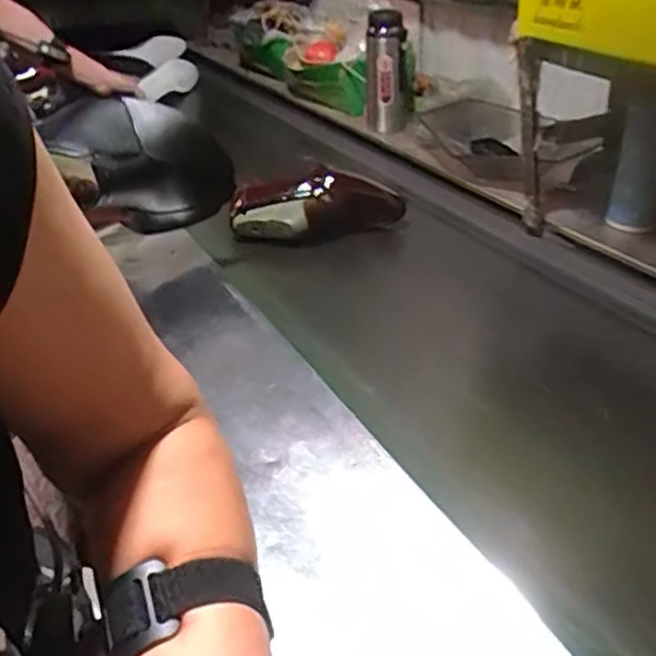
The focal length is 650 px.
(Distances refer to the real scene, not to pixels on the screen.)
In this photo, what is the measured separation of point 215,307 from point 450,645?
481 millimetres

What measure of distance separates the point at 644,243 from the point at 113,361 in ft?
2.71

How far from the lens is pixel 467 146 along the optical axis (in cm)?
115.4

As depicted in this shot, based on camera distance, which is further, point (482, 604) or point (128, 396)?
point (482, 604)

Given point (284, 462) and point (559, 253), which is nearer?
point (284, 462)

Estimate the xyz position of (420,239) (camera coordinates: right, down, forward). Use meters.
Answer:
(0.148, -0.142, 1.040)

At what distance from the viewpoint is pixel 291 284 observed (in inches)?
38.64

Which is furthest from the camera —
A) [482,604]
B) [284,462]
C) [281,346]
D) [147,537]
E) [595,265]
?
[595,265]

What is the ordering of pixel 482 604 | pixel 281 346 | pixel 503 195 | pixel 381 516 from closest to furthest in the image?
1. pixel 482 604
2. pixel 381 516
3. pixel 281 346
4. pixel 503 195

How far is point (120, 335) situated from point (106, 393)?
2.7 cm

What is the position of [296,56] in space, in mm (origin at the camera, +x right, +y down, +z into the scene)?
(-71, -612, 1463)

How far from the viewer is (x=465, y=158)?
1.15 metres

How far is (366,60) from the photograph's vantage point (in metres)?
1.21

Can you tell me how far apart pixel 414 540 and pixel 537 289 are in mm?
494

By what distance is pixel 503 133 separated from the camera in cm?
116.6

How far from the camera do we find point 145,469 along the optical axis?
30.7cm

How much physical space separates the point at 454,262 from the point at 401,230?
0.424ft

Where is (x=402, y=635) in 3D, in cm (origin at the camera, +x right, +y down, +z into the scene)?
(5.3, 21.8, 46.0)

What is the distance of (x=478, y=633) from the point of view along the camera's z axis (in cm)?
44.7

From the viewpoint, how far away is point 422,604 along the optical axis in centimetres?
47.3

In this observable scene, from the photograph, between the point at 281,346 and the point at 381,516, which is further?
the point at 281,346

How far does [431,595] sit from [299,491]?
0.460ft

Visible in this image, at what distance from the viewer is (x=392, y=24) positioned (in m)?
1.19
